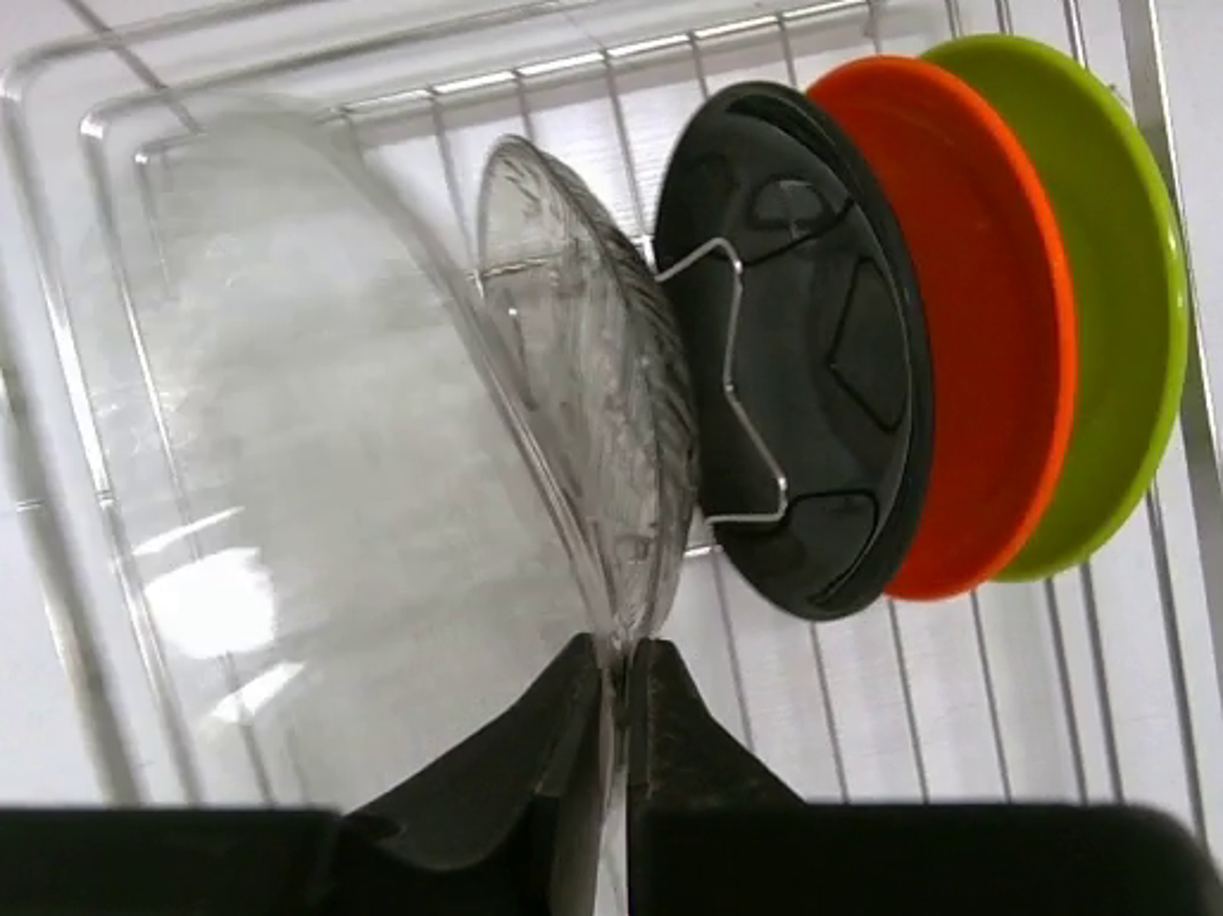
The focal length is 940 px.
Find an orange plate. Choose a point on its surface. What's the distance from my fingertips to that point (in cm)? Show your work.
Where the fingertips would meet: pixel (621, 659), depth: about 14.9 cm
Orange plate: pixel (955, 174), depth: about 22.7 cm
Ahead = object depth - fingertip depth = 22.7 - 14.9 = 7.8 cm
Right of the fingertips: about 7.9 cm
Down from the fingertips: about -10.9 cm
Total distance = sqrt(ahead^2 + right^2 + down^2) = sqrt(7.8^2 + 7.9^2 + (-10.9)^2) = 15.6 cm
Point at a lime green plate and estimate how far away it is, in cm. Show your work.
Location: (1093, 162)
Edges: (1038, 44), (1108, 539)
Size in the image = sqrt((1108 - 1038)^2 + (539 - 44)^2) = 500 px
True size: about 12.0 cm
Depth = focal length * true size / size in the image = 940 * 12.0 / 500 = 22.6 cm
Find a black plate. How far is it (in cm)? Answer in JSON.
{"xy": [833, 389], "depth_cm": 24.0}
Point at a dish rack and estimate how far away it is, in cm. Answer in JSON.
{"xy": [1093, 686], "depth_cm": 36.5}
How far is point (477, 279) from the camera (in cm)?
33.2
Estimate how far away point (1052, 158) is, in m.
0.220
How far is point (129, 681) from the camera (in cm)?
35.3
